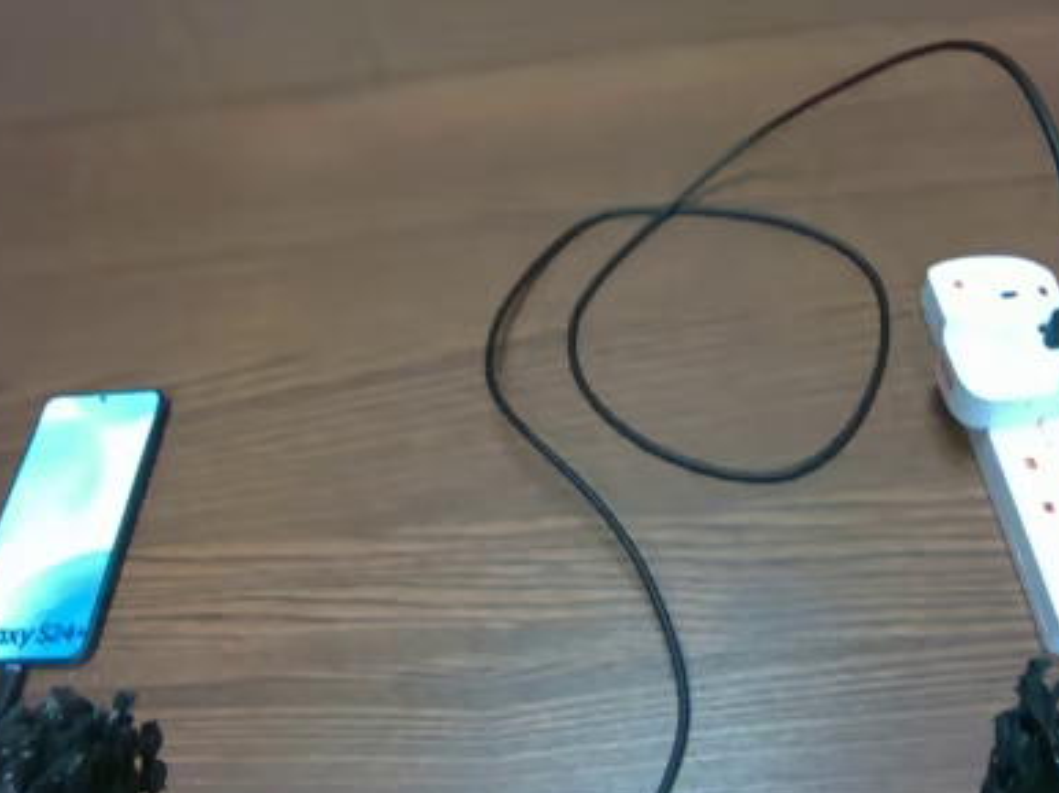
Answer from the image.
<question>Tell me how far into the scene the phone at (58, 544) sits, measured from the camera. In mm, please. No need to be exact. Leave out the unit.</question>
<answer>459</answer>
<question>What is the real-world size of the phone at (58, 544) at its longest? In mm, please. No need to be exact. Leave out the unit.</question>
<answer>155</answer>
